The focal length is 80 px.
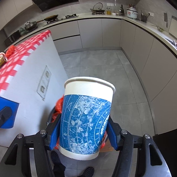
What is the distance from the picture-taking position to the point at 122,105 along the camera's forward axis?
99.9 cm

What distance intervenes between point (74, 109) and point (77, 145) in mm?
38

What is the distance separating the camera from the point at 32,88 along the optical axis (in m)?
0.31

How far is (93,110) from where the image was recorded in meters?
0.08

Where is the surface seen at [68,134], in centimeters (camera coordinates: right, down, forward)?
(-2.0, 4.6, 7.3)

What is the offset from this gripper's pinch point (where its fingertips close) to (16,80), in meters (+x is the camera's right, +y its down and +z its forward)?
(-0.239, -0.076, 0.081)

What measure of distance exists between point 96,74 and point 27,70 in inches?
44.68

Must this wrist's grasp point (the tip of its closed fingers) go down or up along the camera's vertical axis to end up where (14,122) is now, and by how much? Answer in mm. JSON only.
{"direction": "down", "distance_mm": 65}

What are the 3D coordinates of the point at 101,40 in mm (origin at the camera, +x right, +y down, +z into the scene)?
(287, -1004, 1534)

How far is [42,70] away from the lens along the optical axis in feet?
1.28

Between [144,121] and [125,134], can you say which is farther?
[144,121]

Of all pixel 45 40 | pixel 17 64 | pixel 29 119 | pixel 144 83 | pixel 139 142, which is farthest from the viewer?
pixel 144 83

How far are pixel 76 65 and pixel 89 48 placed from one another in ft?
1.88

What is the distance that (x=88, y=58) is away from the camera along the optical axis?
5.229 feet

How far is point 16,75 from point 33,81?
4.55 inches

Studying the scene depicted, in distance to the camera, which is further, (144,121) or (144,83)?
(144,83)

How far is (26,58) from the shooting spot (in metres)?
0.25

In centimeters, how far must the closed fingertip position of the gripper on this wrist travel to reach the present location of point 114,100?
99.6

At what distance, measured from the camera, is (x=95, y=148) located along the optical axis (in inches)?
2.92

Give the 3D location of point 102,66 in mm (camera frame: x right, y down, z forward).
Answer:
(258, -396, 1431)

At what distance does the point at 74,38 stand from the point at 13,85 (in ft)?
5.35

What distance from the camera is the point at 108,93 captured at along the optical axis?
8.6cm

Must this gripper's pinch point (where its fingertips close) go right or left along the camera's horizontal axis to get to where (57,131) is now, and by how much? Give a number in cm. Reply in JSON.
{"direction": "left", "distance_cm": 2.8}

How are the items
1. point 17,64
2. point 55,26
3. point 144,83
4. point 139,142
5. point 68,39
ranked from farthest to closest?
point 68,39, point 55,26, point 144,83, point 17,64, point 139,142

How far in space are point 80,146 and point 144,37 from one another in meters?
1.24

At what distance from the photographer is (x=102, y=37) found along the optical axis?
1467 mm

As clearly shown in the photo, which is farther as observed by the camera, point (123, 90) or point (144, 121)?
point (123, 90)
